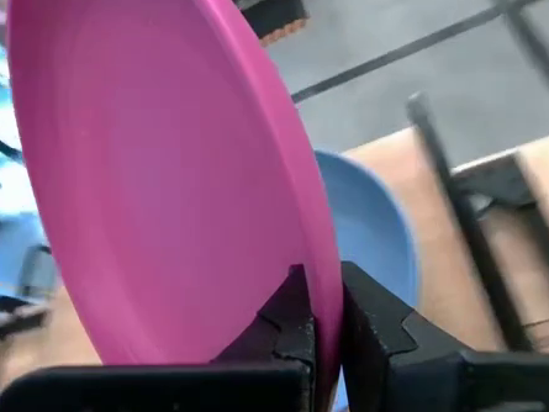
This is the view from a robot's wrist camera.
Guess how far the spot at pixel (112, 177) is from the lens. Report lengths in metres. 0.182
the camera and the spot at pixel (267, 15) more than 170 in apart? No.
